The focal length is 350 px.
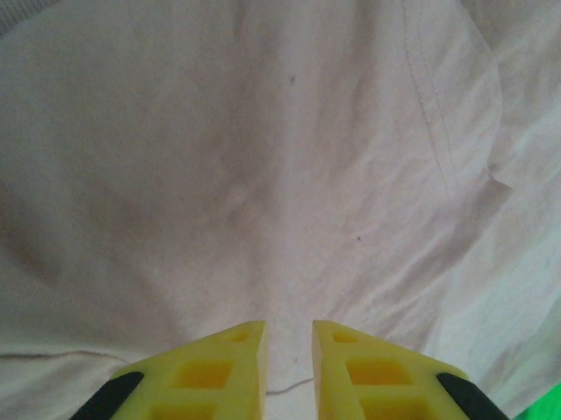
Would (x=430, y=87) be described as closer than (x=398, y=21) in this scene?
No

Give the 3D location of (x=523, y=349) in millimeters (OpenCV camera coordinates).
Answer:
(279, 163, 397)

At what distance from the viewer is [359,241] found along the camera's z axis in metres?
0.163

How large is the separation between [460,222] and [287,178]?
135 millimetres

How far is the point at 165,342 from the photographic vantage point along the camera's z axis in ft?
0.409

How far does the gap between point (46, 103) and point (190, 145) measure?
0.037m

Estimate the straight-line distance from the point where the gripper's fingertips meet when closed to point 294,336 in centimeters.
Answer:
7.4

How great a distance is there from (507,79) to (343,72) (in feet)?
0.375

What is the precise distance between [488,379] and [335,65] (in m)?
0.391

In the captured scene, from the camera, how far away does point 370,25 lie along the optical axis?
4.80 inches

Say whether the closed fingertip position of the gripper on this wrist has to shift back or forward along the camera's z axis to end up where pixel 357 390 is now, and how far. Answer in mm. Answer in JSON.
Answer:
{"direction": "back", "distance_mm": 34}

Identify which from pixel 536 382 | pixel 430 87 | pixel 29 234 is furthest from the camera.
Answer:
pixel 536 382

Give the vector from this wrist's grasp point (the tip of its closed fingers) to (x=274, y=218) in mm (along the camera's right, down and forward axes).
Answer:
(-5, -32, 38)

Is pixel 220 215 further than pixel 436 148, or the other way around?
pixel 436 148

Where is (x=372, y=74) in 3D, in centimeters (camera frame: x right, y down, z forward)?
(3.3, -5.2, 13.1)

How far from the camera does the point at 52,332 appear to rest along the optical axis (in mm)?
101

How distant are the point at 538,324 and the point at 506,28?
14.34 inches

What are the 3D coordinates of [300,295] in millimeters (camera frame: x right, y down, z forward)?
(7, 38, 154)

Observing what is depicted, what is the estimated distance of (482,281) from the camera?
10.22 inches

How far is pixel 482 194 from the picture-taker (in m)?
0.210

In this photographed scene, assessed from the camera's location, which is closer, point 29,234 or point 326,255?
point 29,234

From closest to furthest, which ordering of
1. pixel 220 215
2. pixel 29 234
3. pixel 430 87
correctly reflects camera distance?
pixel 29 234
pixel 220 215
pixel 430 87

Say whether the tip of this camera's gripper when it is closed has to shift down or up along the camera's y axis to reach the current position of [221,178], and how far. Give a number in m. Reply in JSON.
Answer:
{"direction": "up", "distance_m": 0.046}

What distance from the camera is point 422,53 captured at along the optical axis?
14.1 centimetres

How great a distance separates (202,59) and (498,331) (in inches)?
14.02

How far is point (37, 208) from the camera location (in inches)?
3.47

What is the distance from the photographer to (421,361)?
0.221 ft
